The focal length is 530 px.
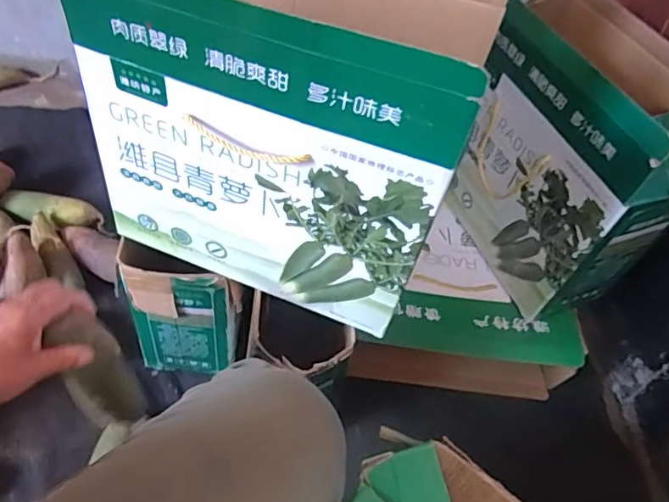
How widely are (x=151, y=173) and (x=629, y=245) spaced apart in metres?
0.586

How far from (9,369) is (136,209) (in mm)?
240

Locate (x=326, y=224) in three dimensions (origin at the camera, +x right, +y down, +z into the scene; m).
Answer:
(-0.009, -0.026, 0.504)

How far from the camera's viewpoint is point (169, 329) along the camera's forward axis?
0.723 m

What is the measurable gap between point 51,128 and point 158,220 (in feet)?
2.212

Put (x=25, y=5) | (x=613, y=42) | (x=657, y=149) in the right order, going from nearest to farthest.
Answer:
(x=657, y=149)
(x=613, y=42)
(x=25, y=5)

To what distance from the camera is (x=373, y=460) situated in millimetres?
462

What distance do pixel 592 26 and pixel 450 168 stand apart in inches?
17.84

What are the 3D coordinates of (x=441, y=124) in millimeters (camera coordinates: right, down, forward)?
(75, -90, 378)

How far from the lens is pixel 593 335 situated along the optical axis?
95.2 centimetres

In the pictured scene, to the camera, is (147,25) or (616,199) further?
(616,199)

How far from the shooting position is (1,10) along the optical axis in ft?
3.366

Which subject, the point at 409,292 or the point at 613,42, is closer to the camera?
the point at 613,42

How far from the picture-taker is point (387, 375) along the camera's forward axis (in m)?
0.870

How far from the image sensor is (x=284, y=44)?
36.1cm

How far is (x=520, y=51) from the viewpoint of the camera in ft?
2.261

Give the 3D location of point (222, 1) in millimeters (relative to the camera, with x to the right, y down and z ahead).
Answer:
(-77, -173, 347)

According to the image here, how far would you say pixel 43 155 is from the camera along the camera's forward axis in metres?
1.074

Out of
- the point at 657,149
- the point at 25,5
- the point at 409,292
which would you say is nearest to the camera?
the point at 657,149

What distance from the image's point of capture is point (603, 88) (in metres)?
0.600

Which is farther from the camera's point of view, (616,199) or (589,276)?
(589,276)

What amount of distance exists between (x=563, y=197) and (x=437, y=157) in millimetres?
357

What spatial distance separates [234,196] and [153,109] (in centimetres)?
11.3
